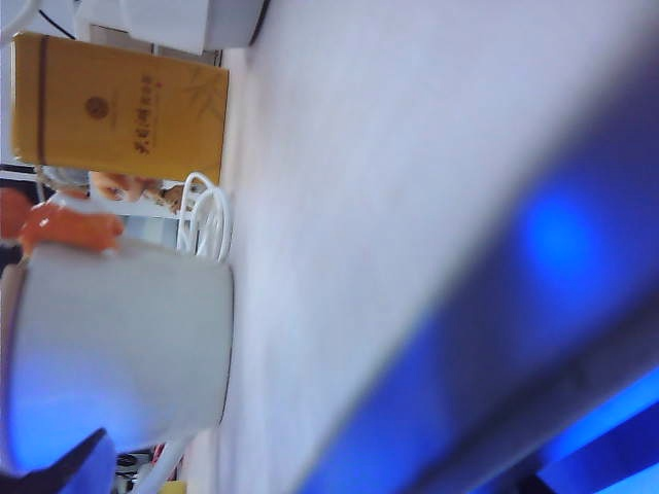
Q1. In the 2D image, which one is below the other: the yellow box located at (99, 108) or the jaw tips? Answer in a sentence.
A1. The jaw tips appear below the yellow box located at (99, 108) in the 2D image.

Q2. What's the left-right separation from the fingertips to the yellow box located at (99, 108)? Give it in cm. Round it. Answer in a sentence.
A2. The TCP must translate sideways to align with the yellow box located at (99, 108), by 15 cm left.

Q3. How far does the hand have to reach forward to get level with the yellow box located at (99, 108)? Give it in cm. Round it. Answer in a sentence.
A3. The gripper's remaining advance to be level with the yellow box located at (99, 108) is 25 cm.

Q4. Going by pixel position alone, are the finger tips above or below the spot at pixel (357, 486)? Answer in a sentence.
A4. The finger tips appear above the spot at pixel (357, 486) in the photo.

